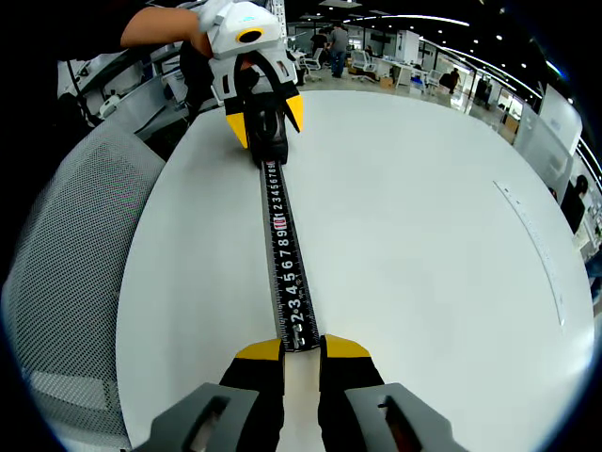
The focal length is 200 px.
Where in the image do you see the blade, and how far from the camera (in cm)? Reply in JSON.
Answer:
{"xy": [282, 255], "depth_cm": 15.0}

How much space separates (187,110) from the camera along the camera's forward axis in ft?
2.674

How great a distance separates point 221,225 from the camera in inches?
7.05

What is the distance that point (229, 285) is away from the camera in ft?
0.481

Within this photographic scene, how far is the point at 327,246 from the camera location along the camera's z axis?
6.33 inches

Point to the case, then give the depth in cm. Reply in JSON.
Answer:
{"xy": [266, 120], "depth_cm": 20.1}

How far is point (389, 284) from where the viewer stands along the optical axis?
14.0 cm

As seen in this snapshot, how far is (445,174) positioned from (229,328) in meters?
0.301

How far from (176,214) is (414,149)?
0.328 meters

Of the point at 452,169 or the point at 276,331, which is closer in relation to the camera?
the point at 276,331

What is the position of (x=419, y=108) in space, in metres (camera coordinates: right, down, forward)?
(0.303, -0.336, 0.363)

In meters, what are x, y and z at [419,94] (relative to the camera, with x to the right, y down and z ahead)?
(2.130, -2.617, 2.408)

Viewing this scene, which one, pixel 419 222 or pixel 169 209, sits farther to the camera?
pixel 169 209

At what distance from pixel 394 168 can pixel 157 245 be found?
285mm

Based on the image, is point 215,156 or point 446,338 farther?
point 215,156

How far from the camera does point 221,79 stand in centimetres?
16.9

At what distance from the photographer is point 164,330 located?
0.410ft

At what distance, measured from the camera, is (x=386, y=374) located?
104mm

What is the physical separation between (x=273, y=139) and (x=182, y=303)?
198 mm
